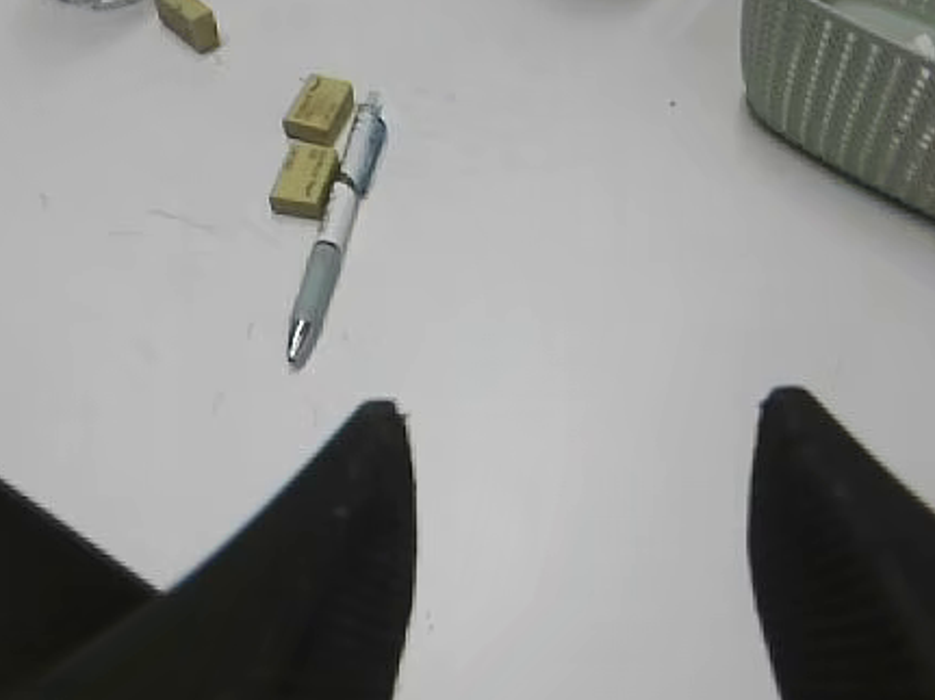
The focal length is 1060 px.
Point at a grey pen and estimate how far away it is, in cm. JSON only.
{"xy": [369, 131], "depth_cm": 48.3}
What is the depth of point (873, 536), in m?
0.087
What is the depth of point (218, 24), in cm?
52.3
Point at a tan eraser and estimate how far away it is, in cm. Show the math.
Position in the image: (322, 109)
Opposite edges: (304, 140), (337, 81)
Apparent size = sqrt((337 - 304)^2 + (140 - 81)^2) = 68 px
Physical size: about 3.2 cm
Distance = focal length * physical size / apparent size = 1060 * 3.2 / 68 = 49.9 cm
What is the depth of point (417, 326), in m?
0.429
